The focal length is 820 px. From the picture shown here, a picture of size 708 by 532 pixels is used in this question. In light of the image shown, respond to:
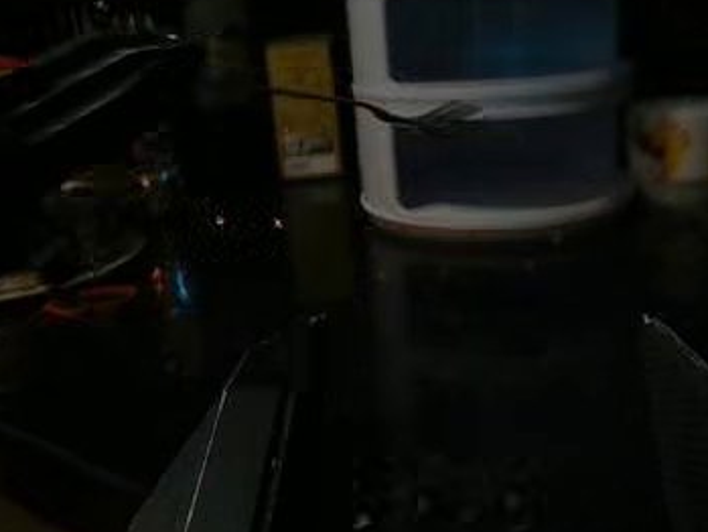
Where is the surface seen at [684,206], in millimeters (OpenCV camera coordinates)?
(263, -47, 634)

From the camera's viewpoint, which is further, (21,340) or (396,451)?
(21,340)

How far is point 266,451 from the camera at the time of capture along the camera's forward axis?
81 millimetres

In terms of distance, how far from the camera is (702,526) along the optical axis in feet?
0.283

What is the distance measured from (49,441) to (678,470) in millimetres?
342

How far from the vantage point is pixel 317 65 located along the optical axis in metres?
0.836

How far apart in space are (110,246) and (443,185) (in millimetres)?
261

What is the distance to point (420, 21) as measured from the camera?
1.966 feet

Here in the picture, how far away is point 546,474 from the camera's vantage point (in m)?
0.310

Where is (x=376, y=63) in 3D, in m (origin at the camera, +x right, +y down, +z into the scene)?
(0.017, -0.152, 0.612)

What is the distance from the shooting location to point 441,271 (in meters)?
0.551

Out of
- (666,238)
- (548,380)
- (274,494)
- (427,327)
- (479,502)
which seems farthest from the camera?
(666,238)

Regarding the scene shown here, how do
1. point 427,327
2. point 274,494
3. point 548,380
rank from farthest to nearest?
1. point 427,327
2. point 548,380
3. point 274,494

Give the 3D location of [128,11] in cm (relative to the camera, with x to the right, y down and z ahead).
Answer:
(-20.1, -22.8, 74.0)

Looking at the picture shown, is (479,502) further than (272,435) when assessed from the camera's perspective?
Yes

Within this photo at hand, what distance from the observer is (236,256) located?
0.630 meters

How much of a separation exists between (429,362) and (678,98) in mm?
387

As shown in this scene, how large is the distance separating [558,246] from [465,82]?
13.7cm

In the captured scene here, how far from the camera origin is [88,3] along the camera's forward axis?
734 mm

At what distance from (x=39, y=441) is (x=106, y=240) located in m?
0.281

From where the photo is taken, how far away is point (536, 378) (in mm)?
387

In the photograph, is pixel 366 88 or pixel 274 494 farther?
pixel 366 88

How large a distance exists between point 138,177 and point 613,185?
1.380 ft
